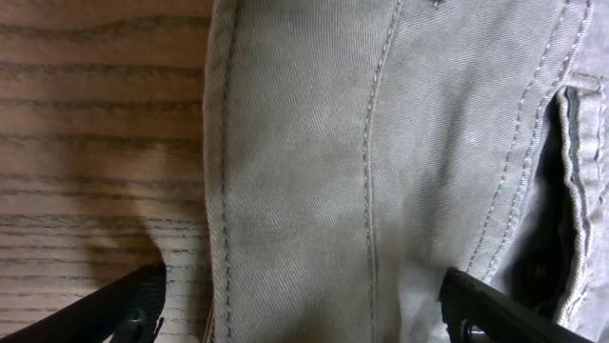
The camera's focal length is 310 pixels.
The camera sees the hem seams @ (367, 171) at a depth of 9.1 centimetres.
Lining up the fingers on the hem seams @ (367, 171) means moving them 1.9 centimetres right and 3.2 centimetres up.
